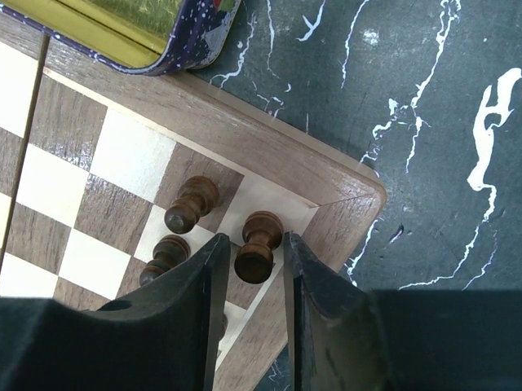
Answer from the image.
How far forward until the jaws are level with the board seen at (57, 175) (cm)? 2.4
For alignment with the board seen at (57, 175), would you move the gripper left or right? left
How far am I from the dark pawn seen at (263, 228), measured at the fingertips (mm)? 10
